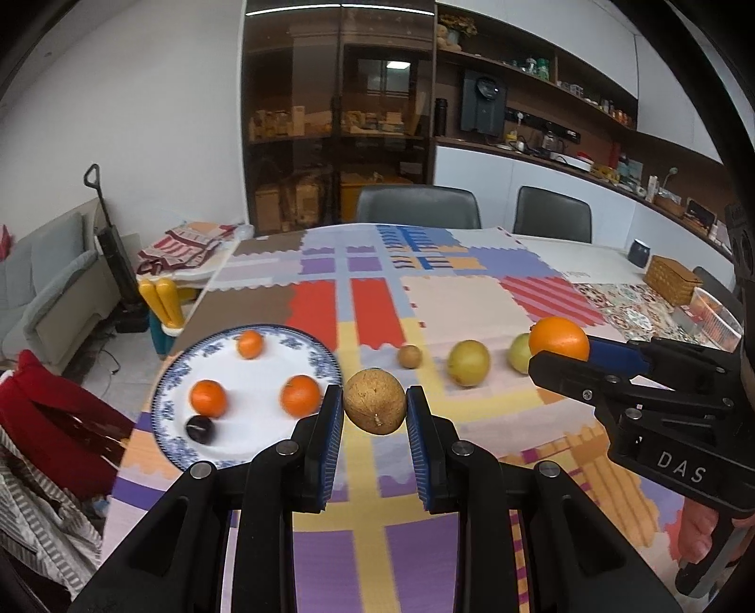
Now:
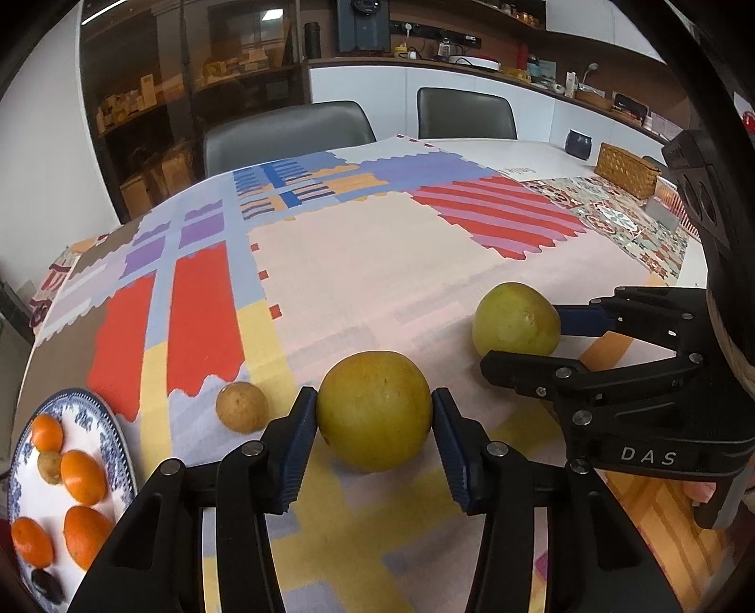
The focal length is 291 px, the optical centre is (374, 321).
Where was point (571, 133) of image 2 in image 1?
[634, 242]
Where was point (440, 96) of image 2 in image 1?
[535, 196]
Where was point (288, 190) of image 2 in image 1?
[422, 256]
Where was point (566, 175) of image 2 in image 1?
[614, 281]
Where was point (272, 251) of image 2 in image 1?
[417, 293]
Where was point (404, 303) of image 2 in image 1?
[484, 337]
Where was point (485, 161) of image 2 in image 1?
[555, 263]
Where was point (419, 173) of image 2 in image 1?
[507, 265]
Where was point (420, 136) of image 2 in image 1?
[514, 229]
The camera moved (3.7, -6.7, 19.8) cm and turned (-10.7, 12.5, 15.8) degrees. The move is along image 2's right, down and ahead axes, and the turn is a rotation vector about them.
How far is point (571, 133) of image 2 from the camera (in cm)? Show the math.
Same point in image 1: (634, 242)
Lens distortion: too large to triangulate
Depth by eye ≈ 60.8 cm
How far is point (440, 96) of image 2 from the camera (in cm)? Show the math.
Same point in image 1: (535, 196)
Lens distortion: too large to triangulate
Depth by eye ≈ 66.1 cm
